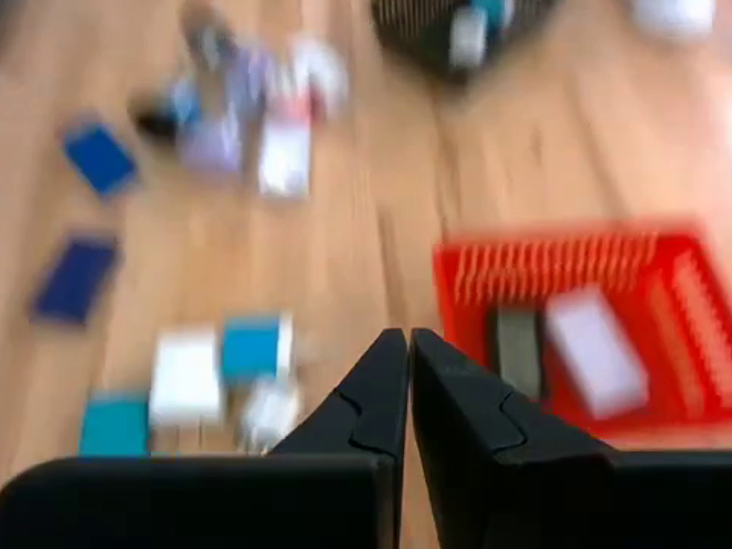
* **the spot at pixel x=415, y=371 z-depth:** 9.2 centimeters
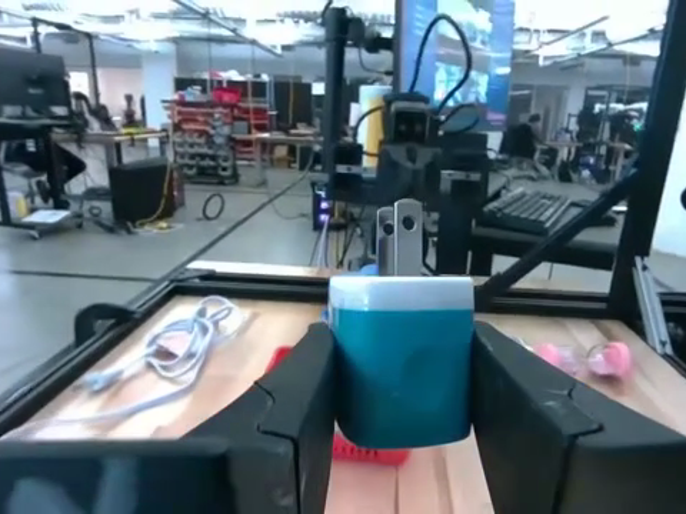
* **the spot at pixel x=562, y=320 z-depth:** 70.2 centimeters
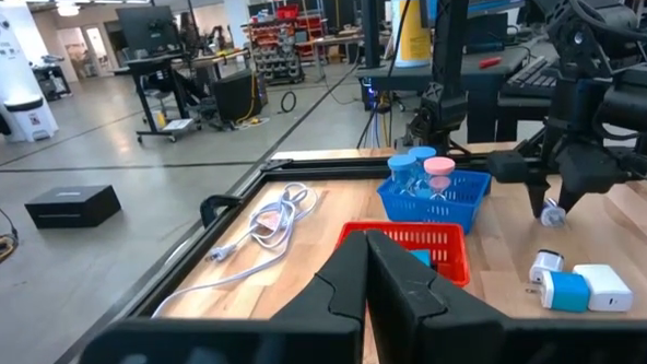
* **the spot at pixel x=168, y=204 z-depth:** 270.0 centimeters
